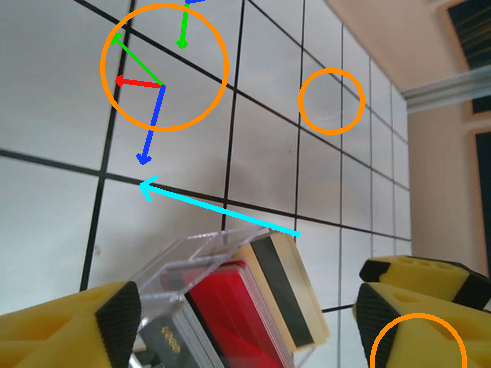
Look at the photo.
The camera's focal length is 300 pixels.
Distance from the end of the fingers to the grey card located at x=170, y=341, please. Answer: ~0.078 m
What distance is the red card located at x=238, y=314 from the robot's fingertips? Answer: ~0.089 m
